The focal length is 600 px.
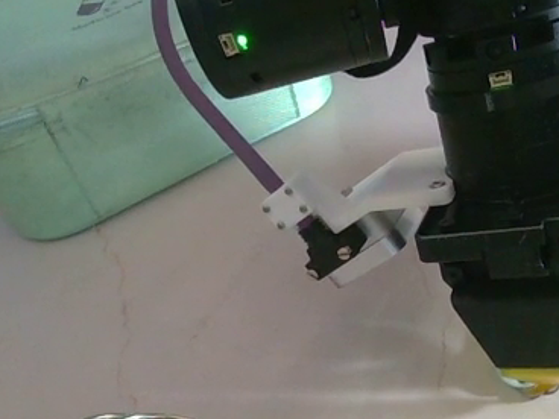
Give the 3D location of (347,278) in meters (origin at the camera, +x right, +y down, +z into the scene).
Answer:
(0.028, 0.029, 0.248)

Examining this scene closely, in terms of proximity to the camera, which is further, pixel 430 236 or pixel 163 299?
pixel 163 299

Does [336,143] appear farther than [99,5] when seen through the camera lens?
No

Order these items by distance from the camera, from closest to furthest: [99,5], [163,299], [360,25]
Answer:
[360,25] < [163,299] < [99,5]

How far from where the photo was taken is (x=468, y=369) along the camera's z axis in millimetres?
268

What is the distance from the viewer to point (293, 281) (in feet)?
1.096

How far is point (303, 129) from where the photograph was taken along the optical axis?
444mm

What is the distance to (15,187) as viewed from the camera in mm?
376

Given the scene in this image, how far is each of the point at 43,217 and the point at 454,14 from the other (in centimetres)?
29.5

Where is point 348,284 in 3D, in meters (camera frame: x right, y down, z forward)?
(0.038, 0.041, 0.324)

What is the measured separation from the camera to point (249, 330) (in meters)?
0.315

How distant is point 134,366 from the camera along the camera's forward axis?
12.37 inches

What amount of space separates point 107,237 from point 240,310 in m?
0.117

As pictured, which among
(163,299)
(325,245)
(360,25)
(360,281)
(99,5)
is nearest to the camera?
(360,25)

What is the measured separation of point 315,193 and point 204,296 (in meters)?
0.130

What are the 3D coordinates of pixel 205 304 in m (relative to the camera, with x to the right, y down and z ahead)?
(-0.040, 0.053, 0.336)

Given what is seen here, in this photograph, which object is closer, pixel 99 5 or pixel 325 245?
pixel 325 245

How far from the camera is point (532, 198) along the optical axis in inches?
7.59

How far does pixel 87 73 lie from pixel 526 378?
0.295m

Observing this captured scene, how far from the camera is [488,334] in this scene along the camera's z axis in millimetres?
218

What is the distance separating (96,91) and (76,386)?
166mm

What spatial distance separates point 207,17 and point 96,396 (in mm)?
204

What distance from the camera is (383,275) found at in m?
0.324
